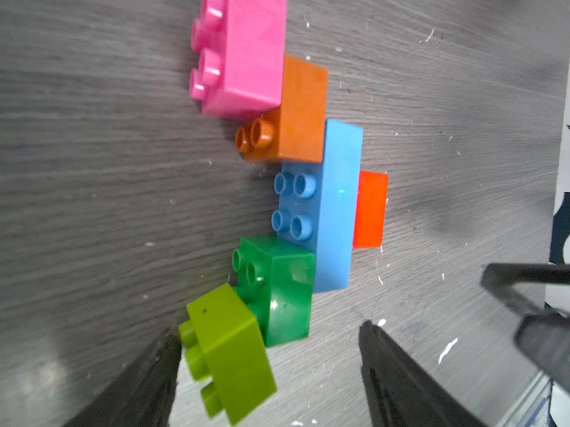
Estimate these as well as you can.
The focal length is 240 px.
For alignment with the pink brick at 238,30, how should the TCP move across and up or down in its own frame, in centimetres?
The gripper should go 0.8 cm left and 9.9 cm up.
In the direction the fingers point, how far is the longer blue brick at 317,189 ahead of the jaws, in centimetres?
1.9 cm.
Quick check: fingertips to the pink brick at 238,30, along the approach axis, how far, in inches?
About 0.7 in.
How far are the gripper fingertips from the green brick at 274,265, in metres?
Distance is 0.034 m.
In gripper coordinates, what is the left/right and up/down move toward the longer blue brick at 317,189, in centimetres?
It's 1.8 cm right and 5.3 cm up.
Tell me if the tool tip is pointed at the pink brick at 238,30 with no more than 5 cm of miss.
No.
